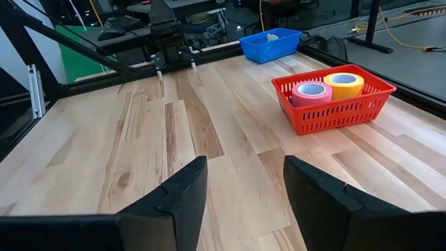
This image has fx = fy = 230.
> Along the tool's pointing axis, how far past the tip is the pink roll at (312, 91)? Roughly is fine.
26 cm
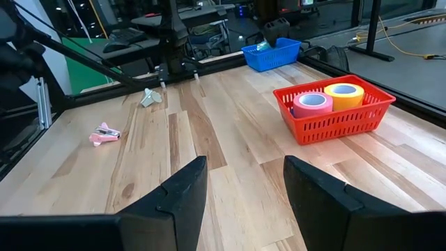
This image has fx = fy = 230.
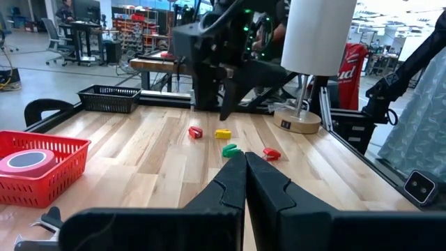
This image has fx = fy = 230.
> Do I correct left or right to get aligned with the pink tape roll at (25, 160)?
left
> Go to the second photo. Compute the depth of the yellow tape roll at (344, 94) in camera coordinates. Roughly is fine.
35 cm
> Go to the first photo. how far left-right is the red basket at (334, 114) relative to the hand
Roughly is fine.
right: 15 cm
